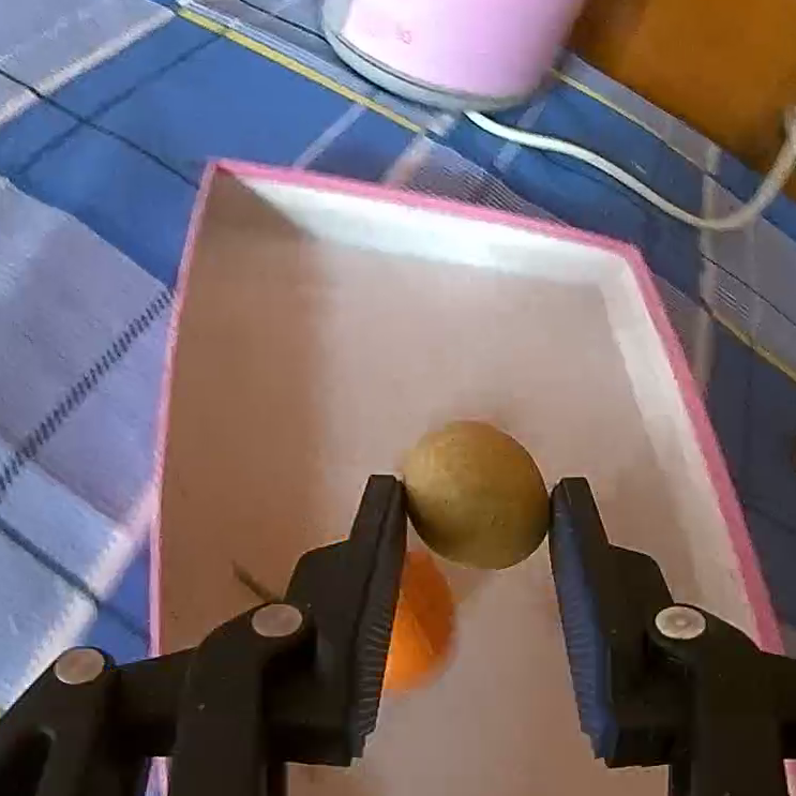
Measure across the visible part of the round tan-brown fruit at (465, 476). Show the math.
Real size ~ 2.9 cm
Edges: (441, 427), (510, 565)
Size in the image = sqrt((510 - 441)**2 + (565 - 427)**2) = 154 px
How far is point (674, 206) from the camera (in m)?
0.388
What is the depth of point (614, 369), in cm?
27.8
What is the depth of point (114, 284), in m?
0.207
